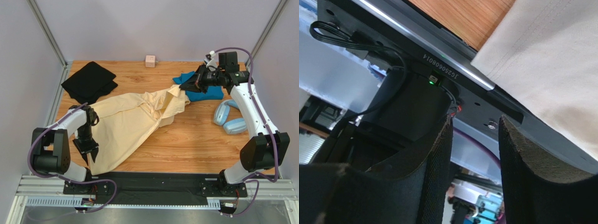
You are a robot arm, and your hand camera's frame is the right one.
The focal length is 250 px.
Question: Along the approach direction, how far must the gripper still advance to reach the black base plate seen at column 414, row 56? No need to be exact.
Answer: Approximately 0.07 m.

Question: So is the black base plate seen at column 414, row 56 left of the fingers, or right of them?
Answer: Left.

